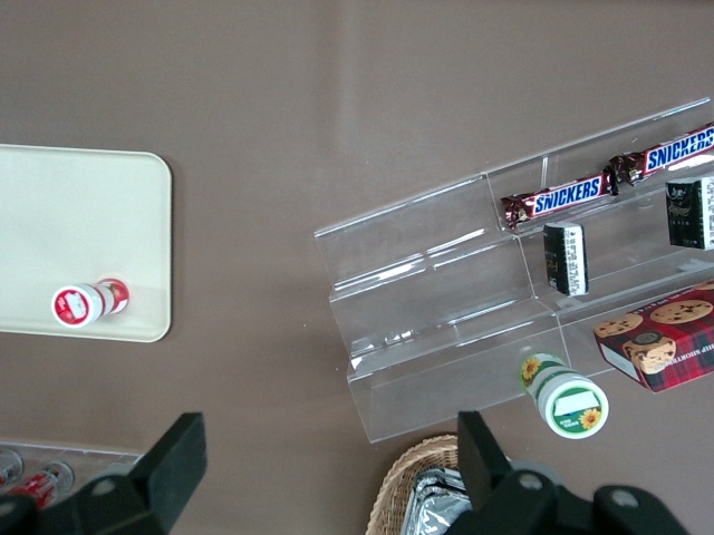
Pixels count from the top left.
- What's the depth of the spot at pixel (302, 265) in this frame (millimeters)?
- 597 millimeters.
- Checking: how far is the spot at pixel (310, 194) from my camera right now (millimeters)?
- 583 millimeters.
- Check: the spot at pixel (205, 394) nearer than 400 millimeters to camera? (Y/N)
- N.
- How long would a straight line from the spot at pixel (317, 430) to the spot at pixel (302, 265) be (millimeters)?
- 240 millimeters.
- Estimate the distance between the camera and the spot at pixel (312, 380). Give it in millimeters.
- 622 millimeters.
- Could you estimate how far the spot at pixel (129, 270) is from the camera (millimeters)?
- 611 millimeters.
